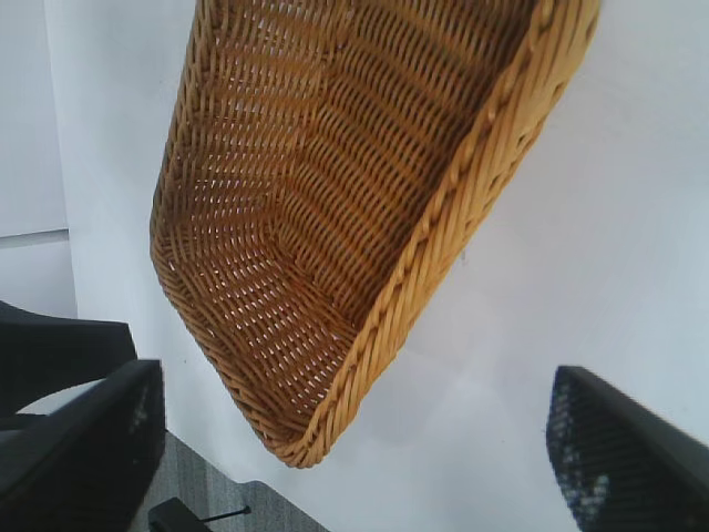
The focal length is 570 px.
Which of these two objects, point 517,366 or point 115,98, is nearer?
point 517,366

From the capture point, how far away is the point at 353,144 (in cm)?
33.0

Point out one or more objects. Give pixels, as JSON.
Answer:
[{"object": "basket", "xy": [443, 222]}]

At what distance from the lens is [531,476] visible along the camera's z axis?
0.29 metres

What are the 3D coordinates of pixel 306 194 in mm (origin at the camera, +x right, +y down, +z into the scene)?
(-34, -40, 364)

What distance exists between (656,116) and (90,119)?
0.58 meters

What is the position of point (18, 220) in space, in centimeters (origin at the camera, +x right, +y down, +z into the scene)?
(-42.6, -4.6, 71.9)

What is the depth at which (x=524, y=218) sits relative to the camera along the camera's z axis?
264 mm

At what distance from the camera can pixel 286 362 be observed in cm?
33.6

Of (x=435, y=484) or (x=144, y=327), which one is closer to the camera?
(x=435, y=484)

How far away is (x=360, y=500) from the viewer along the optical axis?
39.3 cm

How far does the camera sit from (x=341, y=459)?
400 millimetres

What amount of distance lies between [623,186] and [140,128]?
0.45m

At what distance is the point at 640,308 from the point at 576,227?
4.1cm

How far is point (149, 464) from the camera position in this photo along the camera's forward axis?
11.3 centimetres

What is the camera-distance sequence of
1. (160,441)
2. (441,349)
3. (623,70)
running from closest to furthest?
(160,441) < (623,70) < (441,349)

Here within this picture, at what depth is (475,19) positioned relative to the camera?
0.27m

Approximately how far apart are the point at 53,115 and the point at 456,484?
25.31 inches
